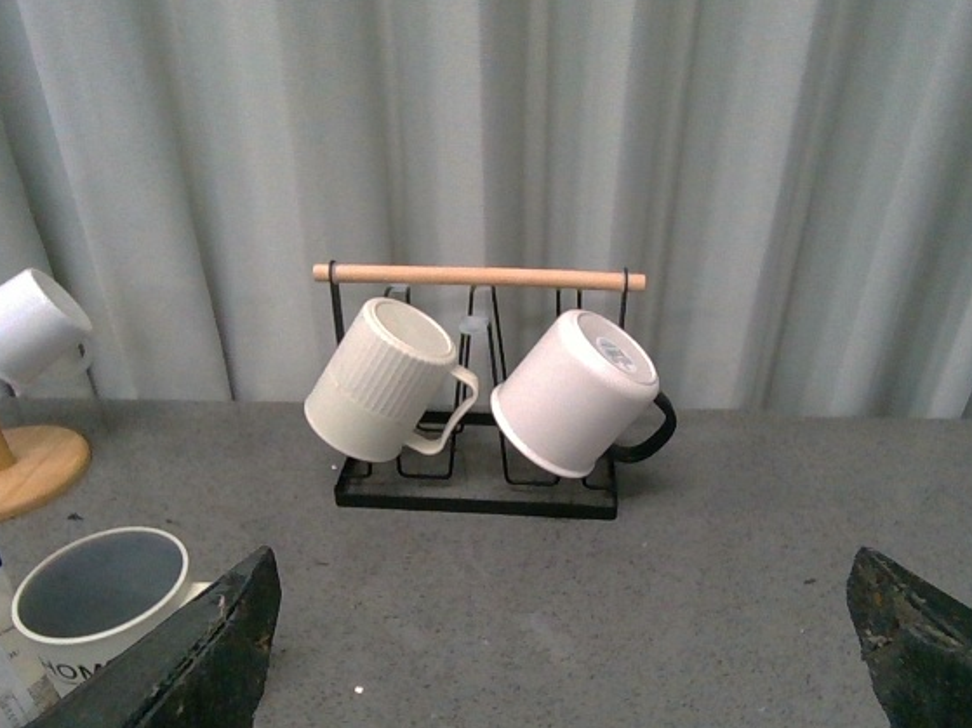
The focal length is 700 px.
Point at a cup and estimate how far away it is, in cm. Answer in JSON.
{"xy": [393, 358], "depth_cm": 46.4}
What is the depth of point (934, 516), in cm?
54.6
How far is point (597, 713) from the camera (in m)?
0.393
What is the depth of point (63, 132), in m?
0.549
